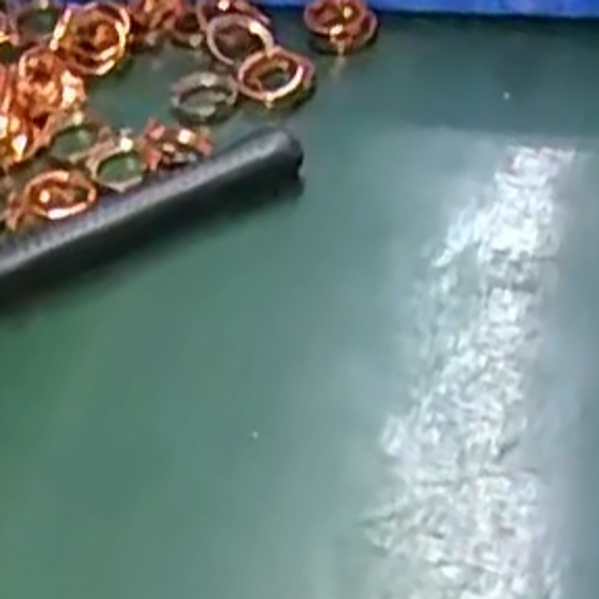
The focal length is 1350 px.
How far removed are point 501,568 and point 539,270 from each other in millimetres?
117

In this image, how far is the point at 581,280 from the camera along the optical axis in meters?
0.460

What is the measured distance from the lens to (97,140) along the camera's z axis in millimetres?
526

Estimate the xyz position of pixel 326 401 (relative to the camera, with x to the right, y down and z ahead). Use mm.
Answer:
(9, 33, 434)

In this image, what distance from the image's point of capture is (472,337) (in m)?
0.449

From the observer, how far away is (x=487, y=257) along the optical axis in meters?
0.470

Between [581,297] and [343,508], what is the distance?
0.113 m

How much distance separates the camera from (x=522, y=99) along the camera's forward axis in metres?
0.528

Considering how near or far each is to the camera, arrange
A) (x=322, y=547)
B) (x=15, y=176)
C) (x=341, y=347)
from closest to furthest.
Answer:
(x=322, y=547), (x=341, y=347), (x=15, y=176)

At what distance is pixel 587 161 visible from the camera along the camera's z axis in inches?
19.62

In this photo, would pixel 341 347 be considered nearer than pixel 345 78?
Yes

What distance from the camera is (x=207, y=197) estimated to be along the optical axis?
476 mm

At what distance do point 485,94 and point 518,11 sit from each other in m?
0.049

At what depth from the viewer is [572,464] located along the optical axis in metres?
0.412

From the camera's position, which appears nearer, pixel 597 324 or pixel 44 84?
pixel 597 324

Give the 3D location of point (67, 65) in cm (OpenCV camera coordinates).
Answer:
(-9.5, -9.6, 55.1)

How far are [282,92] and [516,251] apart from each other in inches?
4.79

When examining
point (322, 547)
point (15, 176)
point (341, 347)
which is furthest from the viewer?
point (15, 176)

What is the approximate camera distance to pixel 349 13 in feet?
1.816

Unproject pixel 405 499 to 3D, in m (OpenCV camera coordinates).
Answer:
(0.032, 0.060, 0.409)

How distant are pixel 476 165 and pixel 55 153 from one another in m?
0.163

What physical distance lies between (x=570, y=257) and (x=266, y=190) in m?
0.111
